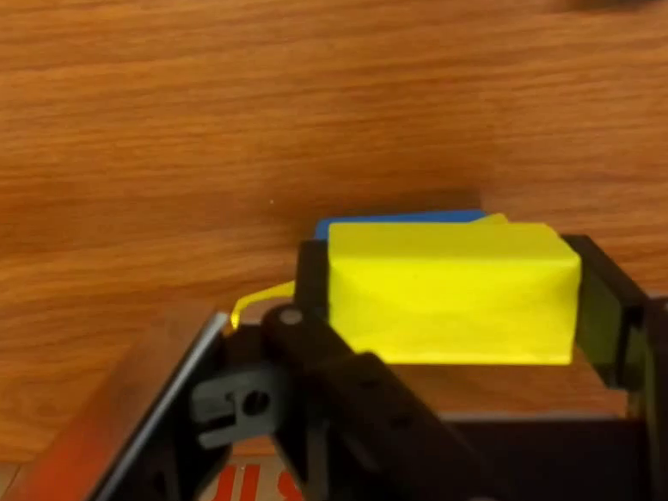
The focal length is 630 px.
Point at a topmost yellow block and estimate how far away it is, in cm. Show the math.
Position in the image: (452, 299)
Edge pixels: (454, 223), (454, 364)
Size in the image = 364 - 223 = 141 px
Physical size ≈ 3.7 cm
Depth = focal length * physical size / size in the image = 630 * 3.7 / 141 = 16.5 cm
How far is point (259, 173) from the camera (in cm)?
23.2
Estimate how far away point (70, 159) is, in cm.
23.5
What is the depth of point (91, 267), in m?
0.249
